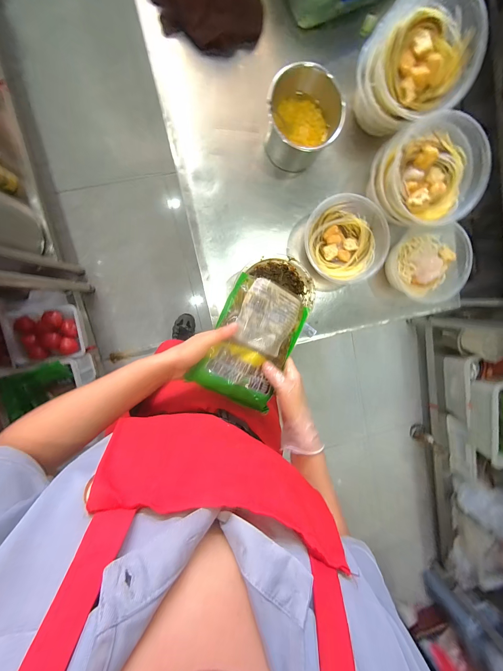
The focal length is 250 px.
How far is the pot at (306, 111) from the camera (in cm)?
48.2
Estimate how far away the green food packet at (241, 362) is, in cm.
40.5
